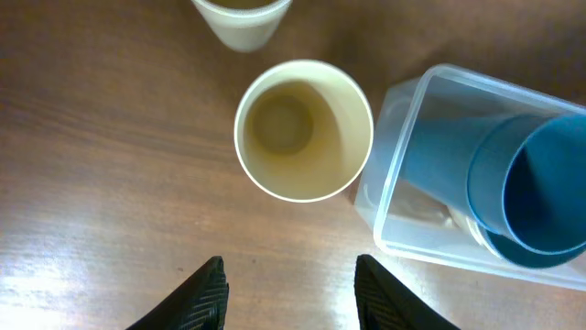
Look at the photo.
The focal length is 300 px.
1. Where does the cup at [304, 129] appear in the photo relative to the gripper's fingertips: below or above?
The cup at [304, 129] appears above the gripper's fingertips in the photo.
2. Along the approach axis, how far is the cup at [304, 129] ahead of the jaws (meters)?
About 0.273 meters along the axis.
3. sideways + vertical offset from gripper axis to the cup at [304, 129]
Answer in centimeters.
You'd move 1.2 centimeters to the right and 4.7 centimeters down.
